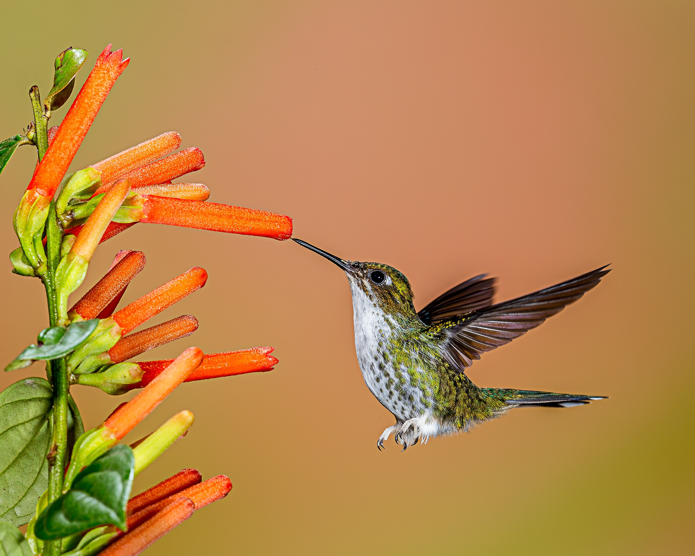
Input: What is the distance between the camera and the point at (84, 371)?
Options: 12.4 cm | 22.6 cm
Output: 22.6 cm
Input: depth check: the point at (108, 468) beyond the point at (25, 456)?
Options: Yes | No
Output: No
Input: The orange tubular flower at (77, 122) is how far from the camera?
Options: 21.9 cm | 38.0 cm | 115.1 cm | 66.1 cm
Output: 21.9 cm
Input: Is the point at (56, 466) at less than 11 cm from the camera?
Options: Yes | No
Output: No
